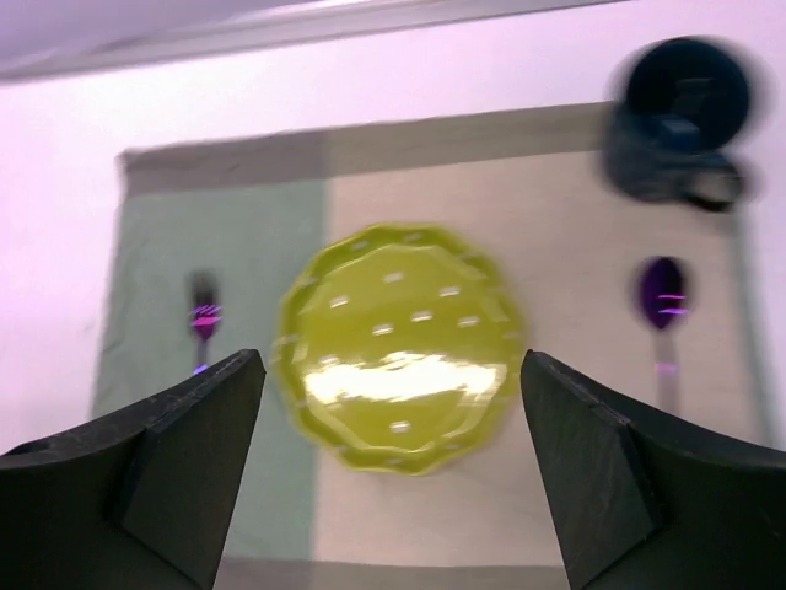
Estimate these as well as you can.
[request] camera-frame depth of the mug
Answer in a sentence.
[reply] I'd say 348 millimeters.
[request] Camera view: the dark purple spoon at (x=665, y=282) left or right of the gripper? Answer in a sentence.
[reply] The answer is right.
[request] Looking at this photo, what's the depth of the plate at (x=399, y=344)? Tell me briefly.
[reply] About 376 millimeters from the camera.
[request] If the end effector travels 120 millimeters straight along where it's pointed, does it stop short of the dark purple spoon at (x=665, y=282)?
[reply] yes
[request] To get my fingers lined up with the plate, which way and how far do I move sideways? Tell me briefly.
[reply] 8 millimeters right.
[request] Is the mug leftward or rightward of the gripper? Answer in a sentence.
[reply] I'm going with right.
